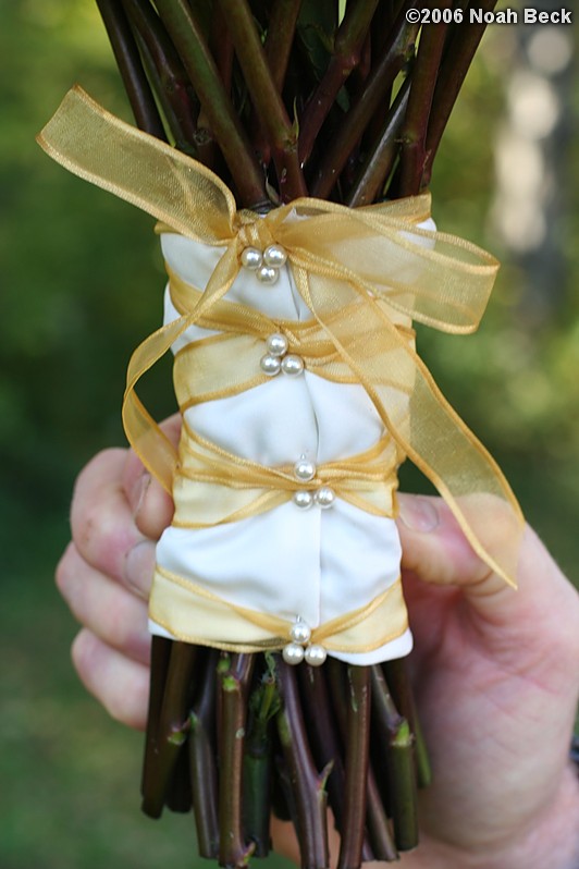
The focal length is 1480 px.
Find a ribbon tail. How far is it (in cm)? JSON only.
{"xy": [427, 426], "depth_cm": 39.8}
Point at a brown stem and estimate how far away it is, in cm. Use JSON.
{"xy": [204, 760], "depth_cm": 41.1}
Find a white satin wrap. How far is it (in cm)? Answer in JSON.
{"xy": [276, 436], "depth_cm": 38.3}
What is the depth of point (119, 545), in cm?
47.3
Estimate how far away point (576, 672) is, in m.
0.462
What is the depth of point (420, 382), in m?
0.396
